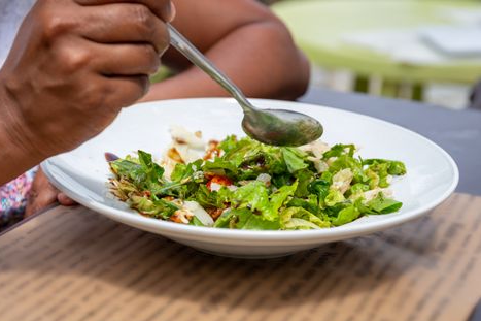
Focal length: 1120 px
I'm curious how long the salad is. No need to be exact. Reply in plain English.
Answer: Roughly 8 in at its longest.
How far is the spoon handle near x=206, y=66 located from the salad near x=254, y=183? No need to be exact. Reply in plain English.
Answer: Around 3 in, point to point.
